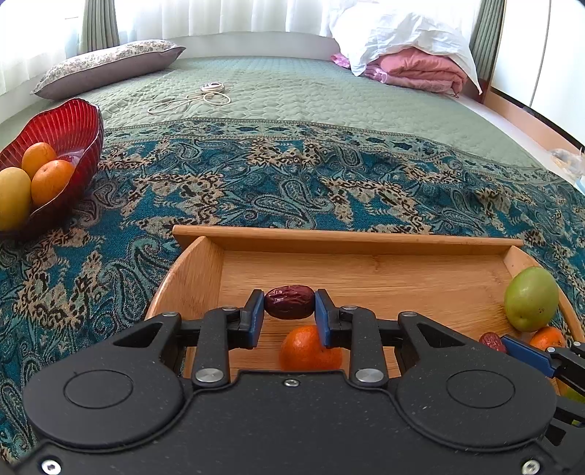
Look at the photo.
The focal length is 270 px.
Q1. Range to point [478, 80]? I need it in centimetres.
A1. Maybe 116.8 centimetres.

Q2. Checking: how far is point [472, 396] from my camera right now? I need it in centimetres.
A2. The camera is 4.4 centimetres from point [472, 396].

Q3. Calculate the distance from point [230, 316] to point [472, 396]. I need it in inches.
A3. I get 3.4 inches.

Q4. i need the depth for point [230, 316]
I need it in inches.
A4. It's 4.0 inches away.

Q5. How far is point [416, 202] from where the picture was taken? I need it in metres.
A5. Approximately 0.314 metres.

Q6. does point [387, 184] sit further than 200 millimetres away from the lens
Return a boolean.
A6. True

